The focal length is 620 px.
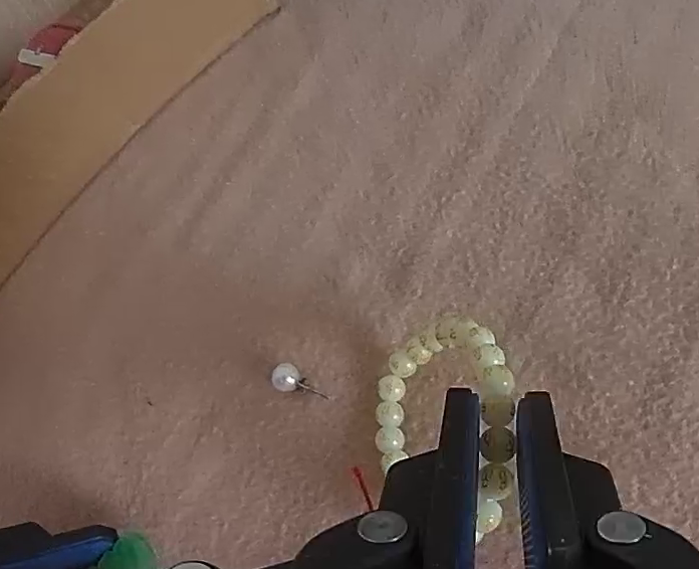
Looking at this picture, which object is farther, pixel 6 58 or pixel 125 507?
pixel 6 58

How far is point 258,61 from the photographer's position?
26.6cm

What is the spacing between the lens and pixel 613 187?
0.601ft

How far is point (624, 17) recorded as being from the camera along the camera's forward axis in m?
0.22

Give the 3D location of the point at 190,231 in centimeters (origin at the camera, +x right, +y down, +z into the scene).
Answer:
(-6.0, -1.9, 22.6)

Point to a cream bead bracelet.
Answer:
(421,350)

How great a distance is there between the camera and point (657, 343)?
0.15 metres

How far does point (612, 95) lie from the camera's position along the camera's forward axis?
20.1cm

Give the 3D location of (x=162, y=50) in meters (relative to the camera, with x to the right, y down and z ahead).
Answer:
(-0.086, -0.099, 0.250)

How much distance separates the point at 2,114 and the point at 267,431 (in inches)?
6.07

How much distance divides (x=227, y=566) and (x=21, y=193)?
16.8 centimetres

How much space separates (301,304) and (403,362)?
43 millimetres

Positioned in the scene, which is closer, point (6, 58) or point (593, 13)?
point (593, 13)

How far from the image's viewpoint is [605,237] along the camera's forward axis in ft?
0.58

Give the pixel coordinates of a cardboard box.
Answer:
[59,129]

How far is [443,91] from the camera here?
0.735 ft

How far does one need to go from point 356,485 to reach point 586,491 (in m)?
0.09

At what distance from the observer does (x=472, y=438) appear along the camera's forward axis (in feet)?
0.33

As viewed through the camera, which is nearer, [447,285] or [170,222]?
[447,285]
